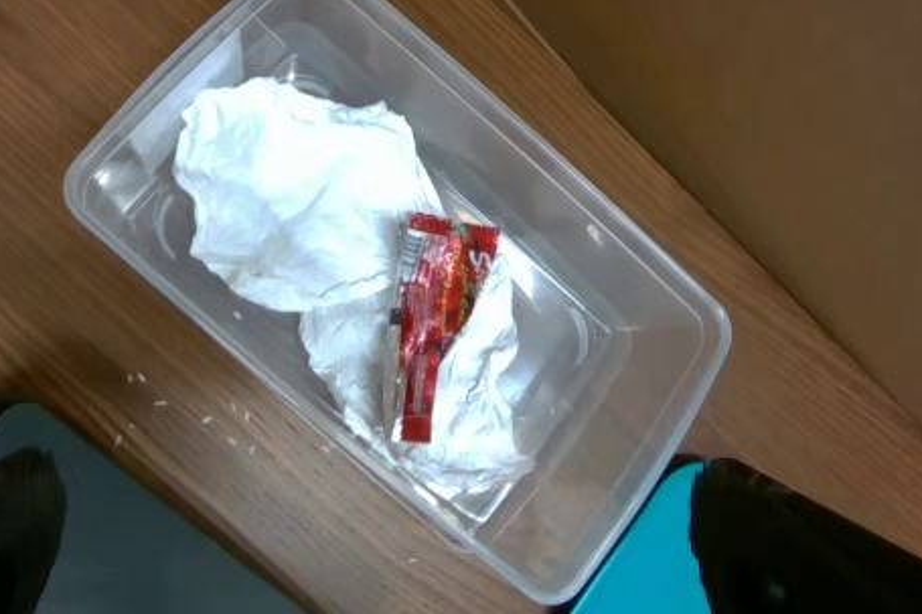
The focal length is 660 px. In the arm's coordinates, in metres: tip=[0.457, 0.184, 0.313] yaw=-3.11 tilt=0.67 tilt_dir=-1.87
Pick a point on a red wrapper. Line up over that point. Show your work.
Red wrapper: at (448, 250)
Where the gripper would land: (248, 392)
Offset right in the picture ≈ 0.113 m
Offset up in the picture ≈ 0.085 m
Picture right, in the arm's axes = (cos(yaw), sin(yaw)) = (cos(-3.11), sin(-3.11)) = (-1.000, -0.032)
Picture up, in the arm's axes = (-sin(yaw), cos(yaw)) = (0.032, -1.000)
Move = offset right × picture right + offset up × picture up = 0.113 × (-1.000, -0.032) + 0.085 × (0.032, -1.000) = (-0.110, -0.089) m
Goal = tip + move = (0.457, 0.184) + (-0.110, -0.089) = (0.347, 0.095) m
Distance to move = √((-0.110)² + (-0.089)²) = 0.141 m
Already lined up (within 0.02 m)? 0.141 ≥ 0.02, so no
